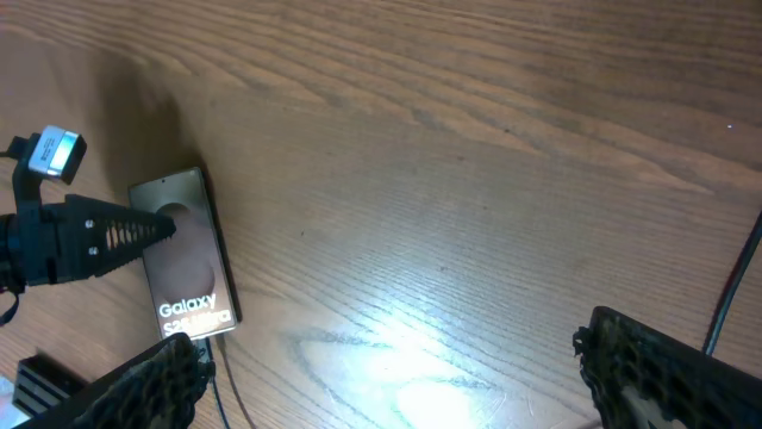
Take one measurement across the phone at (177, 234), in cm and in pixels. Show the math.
Real size ~ 16.1 cm
Endpoints: (164, 177), (202, 337)
Size in the image = sqrt((202 - 164)**2 + (337 - 177)**2) = 164 px
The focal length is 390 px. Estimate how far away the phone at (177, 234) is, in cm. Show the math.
Distance = focal length * real size / size in the image = 390 * 16.1 / 164 = 38.3 cm
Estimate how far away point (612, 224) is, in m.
0.267
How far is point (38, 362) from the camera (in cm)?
47.5
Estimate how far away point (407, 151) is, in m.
0.315
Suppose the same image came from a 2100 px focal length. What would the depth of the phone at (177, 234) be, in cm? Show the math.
Distance = focal length * real size / size in the image = 2100 * 16.1 / 164 = 206.2 cm
